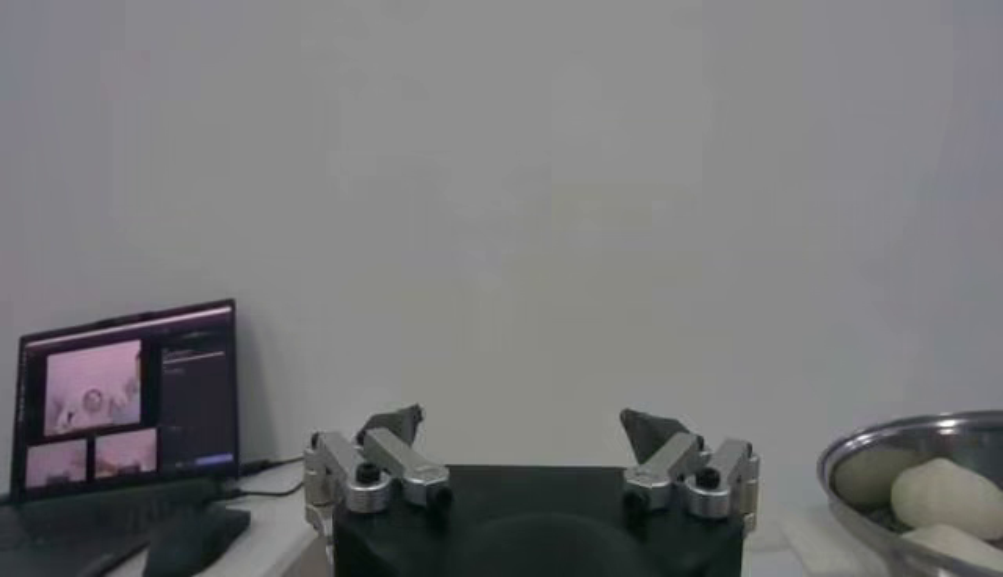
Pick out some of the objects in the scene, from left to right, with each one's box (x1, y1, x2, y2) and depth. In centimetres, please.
1. black laptop: [0, 301, 238, 577], 72.0 cm
2. black computer mouse: [144, 505, 251, 577], 46.4 cm
3. metal bowl: [818, 411, 1003, 577], 47.0 cm

